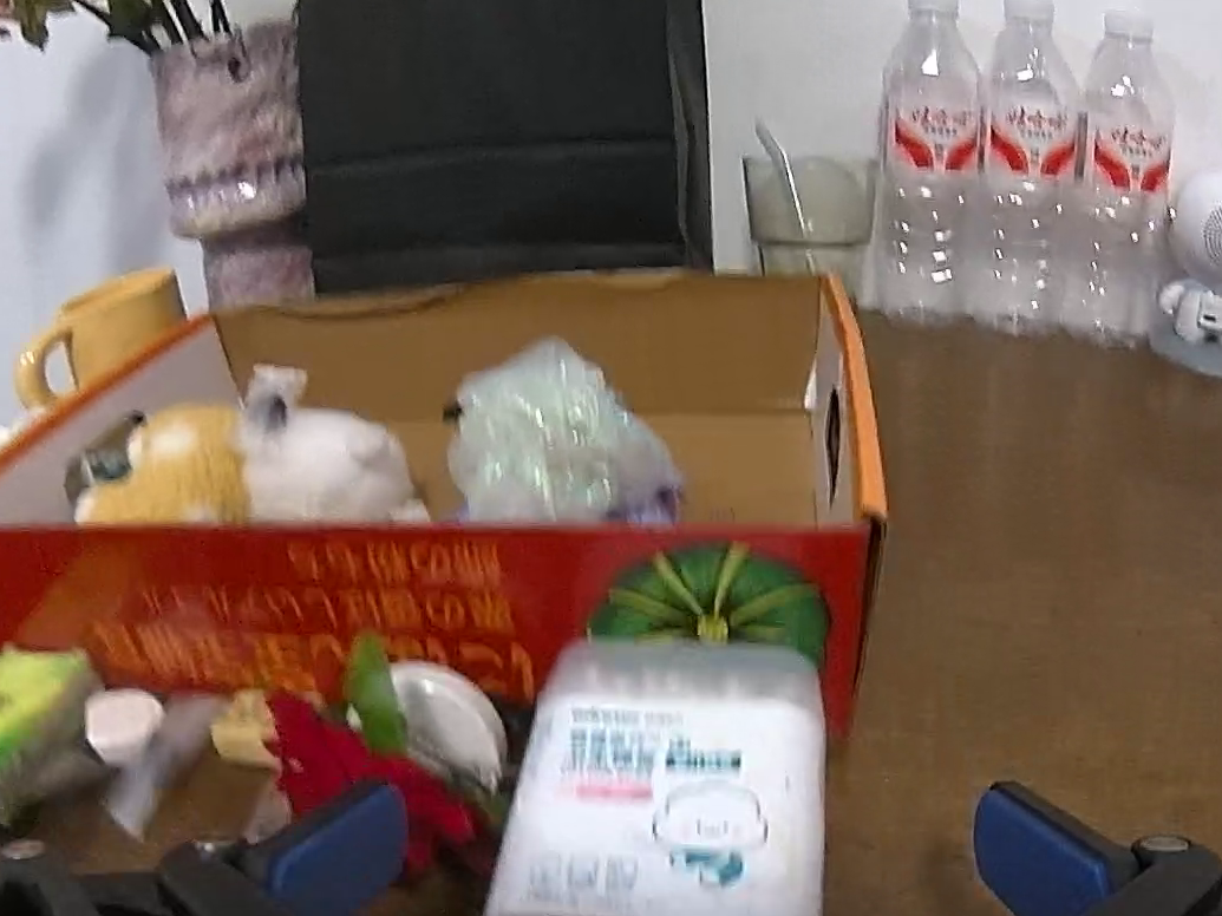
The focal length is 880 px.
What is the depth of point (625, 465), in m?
0.260
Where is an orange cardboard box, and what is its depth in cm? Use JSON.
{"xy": [405, 589], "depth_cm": 21.2}
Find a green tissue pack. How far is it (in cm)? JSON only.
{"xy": [1, 708], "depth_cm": 21.7}
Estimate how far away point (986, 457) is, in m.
0.382
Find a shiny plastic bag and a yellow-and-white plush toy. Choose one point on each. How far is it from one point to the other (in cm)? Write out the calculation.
Shiny plastic bag: at (548, 437), depth ≈ 24.4 cm
Yellow-and-white plush toy: at (244, 465), depth ≈ 30.1 cm
Gap across the image ≈ 12.9 cm
Depth gap = 30.1 - 24.4 = 5.7 cm
Distance = √(gap across the image² + depth gap²) = √(12.9² + 5.7²) = 14.1 cm
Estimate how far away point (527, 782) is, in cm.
17.3
